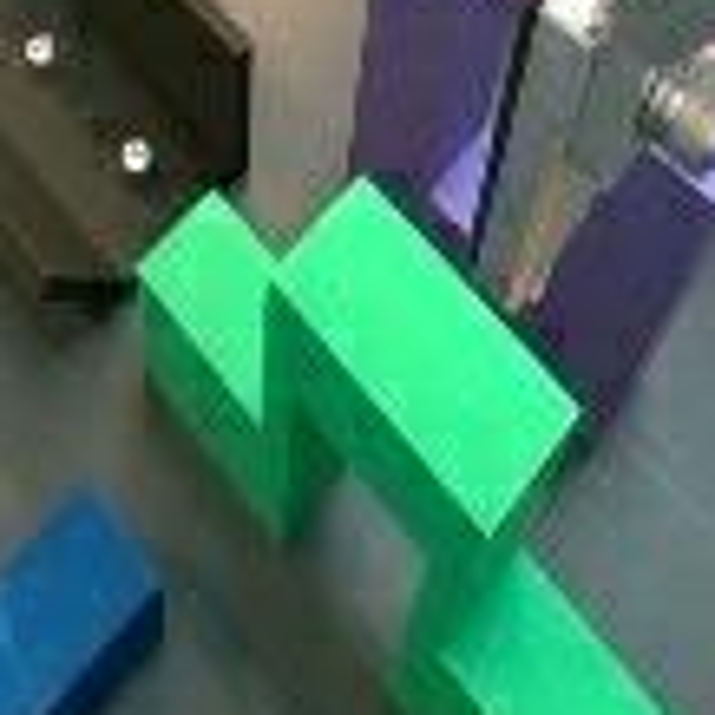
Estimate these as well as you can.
Q: depth of the green block at [403, 436]
Measure in centimetres.
A: The camera is 20.7 cm from the green block at [403, 436].
Q: depth of the point at [593, 167]
Measure in centimetres.
A: The camera is 12.0 cm from the point at [593, 167].
Q: depth of the point at [390, 213]
Measure in centimetres.
A: The camera is 22.6 cm from the point at [390, 213].
Q: depth of the point at [475, 692]
Measure in centimetres.
A: The camera is 24.8 cm from the point at [475, 692].
Q: depth of the point at [429, 678]
Measure in centimetres.
A: The camera is 26.2 cm from the point at [429, 678].
Q: depth of the point at [62, 154]
Measure in centimetres.
A: The camera is 33.5 cm from the point at [62, 154].
Q: Given 20 cm, is the point at [560, 541] nearer the camera than that? Return a boolean.
A: False
